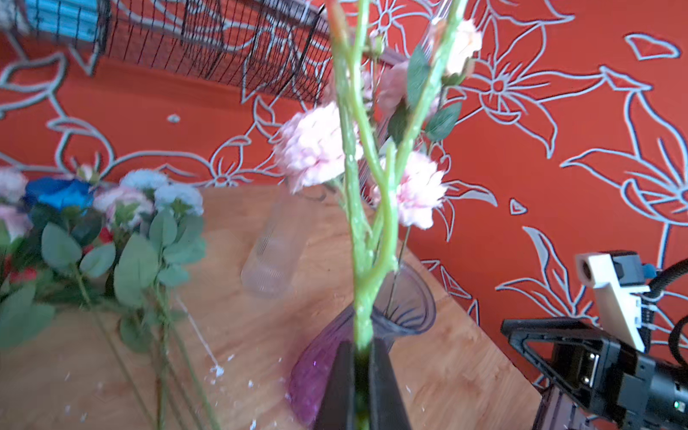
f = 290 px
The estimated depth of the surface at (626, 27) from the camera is 50 cm.
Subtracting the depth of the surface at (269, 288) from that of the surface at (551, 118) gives 9 cm.
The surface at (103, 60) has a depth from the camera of 44 cm.
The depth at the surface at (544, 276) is 65 cm.
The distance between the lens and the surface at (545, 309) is 66 cm.
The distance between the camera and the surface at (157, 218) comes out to 46 cm.
